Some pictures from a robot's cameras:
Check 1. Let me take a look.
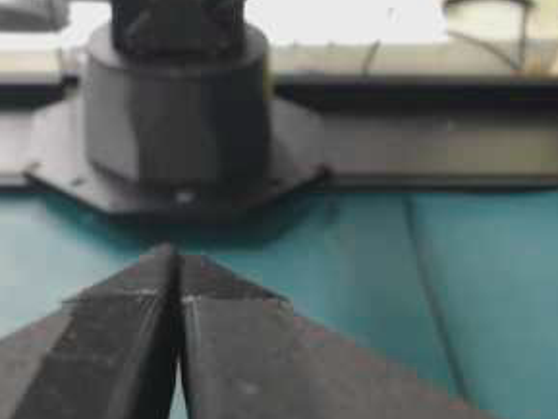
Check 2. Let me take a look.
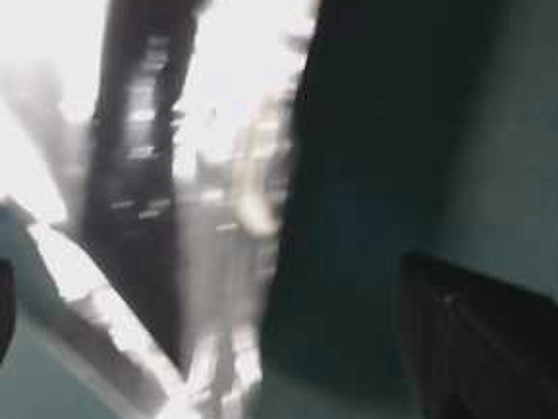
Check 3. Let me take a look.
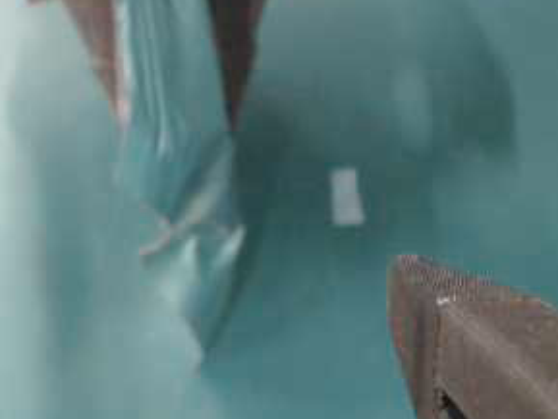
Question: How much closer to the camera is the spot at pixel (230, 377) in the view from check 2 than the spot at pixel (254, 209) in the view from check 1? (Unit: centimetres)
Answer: 48.4

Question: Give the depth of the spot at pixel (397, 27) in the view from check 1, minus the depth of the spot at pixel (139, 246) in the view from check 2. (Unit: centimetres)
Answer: 86.8

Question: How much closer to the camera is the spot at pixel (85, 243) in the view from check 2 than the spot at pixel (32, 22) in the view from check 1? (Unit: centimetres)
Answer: 80.3

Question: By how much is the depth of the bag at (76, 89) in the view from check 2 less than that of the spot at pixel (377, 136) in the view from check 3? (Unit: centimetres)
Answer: 16.5

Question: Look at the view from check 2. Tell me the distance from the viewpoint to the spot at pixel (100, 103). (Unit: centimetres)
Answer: 24.1

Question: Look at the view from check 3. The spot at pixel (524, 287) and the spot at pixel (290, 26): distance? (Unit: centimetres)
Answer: 11.5

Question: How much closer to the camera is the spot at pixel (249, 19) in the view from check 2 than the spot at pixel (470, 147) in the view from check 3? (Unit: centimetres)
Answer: 20.6

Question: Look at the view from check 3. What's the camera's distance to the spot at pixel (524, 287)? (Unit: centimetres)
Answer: 39.9

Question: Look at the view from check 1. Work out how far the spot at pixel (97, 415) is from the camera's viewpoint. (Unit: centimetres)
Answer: 9.8

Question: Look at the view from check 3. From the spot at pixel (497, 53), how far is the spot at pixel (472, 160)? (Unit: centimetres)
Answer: 4.0

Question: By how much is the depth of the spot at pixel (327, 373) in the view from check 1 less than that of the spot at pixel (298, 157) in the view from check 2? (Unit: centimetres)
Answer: 10.7

